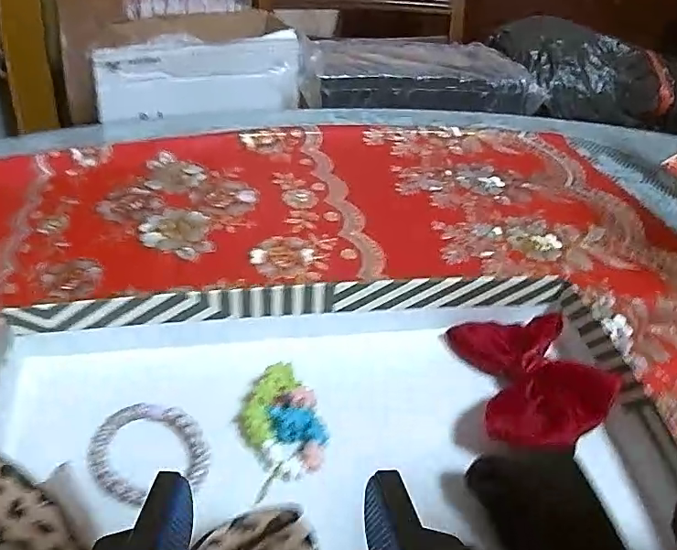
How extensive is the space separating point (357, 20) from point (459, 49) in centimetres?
36.3

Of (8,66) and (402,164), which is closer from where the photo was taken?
(402,164)

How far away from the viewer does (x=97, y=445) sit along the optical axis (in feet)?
0.791

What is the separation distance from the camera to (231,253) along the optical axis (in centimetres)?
38.7

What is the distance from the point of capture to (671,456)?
23.0cm

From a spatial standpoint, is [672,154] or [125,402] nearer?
[125,402]

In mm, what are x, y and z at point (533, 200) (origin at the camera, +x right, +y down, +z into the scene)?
(179, -70, 492)

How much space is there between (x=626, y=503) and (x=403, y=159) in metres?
0.380

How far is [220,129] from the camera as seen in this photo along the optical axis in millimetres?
552

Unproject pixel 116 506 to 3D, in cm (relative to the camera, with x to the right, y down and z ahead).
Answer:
(-9.6, 10.0, 21.7)

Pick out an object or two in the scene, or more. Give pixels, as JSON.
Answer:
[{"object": "silver beaded bracelet", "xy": [148, 456]}]

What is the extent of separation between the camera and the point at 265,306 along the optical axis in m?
0.297

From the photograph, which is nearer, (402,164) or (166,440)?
(166,440)

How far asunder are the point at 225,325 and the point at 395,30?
946mm

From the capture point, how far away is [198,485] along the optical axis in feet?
0.758

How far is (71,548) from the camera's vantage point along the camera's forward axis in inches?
6.67

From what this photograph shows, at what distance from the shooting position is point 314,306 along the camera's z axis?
11.95 inches

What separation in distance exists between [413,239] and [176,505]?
13.22 inches
